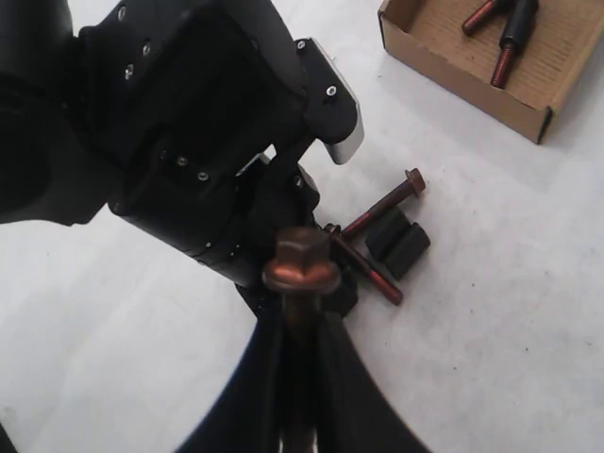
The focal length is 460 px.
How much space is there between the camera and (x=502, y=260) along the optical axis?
311 millimetres

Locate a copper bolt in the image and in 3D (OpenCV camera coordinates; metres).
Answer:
[300, 264], at (-0.001, 0.013, 0.105)

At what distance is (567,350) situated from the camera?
0.283m

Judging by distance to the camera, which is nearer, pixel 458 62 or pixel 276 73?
pixel 276 73

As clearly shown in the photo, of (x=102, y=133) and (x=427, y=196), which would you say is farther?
(x=427, y=196)

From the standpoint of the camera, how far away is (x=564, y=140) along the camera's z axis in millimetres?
322

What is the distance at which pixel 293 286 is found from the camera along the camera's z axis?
0.344 ft

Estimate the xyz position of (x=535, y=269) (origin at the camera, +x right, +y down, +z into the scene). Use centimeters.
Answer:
(14.4, 4.0, 30.2)

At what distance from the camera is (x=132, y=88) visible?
17.3 centimetres

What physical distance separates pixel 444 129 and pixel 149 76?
239mm

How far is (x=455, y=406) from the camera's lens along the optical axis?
295 millimetres

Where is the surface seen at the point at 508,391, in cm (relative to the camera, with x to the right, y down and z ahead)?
(12.1, 11.1, 28.7)

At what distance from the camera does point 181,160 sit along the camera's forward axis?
7.83 inches

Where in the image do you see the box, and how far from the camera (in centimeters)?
(454,71), 33.5 centimeters

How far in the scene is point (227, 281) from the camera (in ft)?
1.203

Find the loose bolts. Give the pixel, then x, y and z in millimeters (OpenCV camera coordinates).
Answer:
(383, 204), at (55, -1, 338)

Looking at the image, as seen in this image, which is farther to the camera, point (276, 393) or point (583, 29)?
point (583, 29)

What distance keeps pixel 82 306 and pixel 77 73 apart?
27.1cm

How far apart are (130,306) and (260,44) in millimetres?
276

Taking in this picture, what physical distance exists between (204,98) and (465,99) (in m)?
0.233
